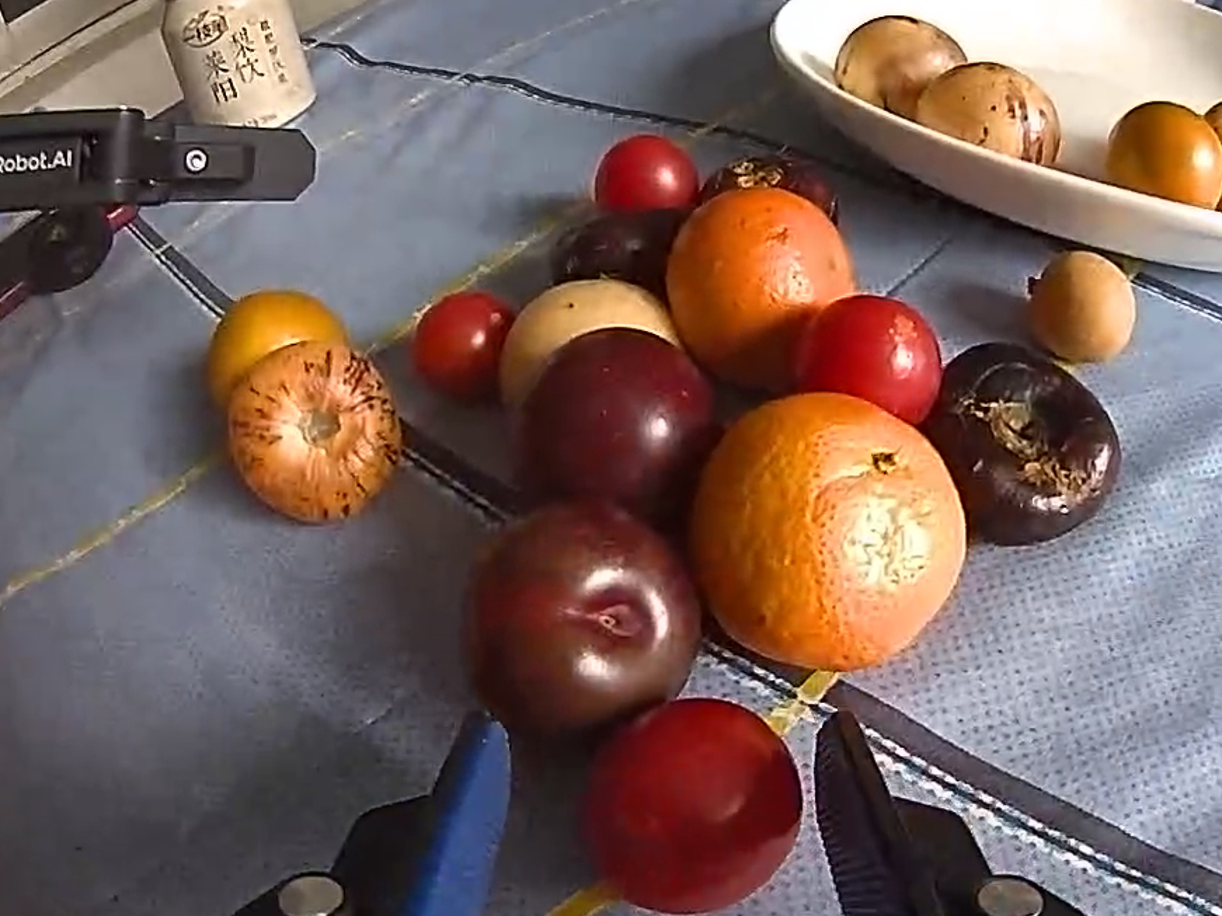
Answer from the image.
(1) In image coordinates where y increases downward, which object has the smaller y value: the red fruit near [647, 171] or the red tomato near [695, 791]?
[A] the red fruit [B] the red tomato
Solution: [A] the red fruit
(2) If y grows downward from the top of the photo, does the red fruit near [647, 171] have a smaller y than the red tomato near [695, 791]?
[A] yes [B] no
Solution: [A] yes
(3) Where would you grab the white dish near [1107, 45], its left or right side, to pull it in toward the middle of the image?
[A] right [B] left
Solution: [B] left
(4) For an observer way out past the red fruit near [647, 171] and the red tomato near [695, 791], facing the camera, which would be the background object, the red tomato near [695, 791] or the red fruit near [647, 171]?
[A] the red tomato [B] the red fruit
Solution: [A] the red tomato
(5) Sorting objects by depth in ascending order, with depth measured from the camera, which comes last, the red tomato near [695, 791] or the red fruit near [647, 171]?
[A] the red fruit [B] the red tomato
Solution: [A] the red fruit
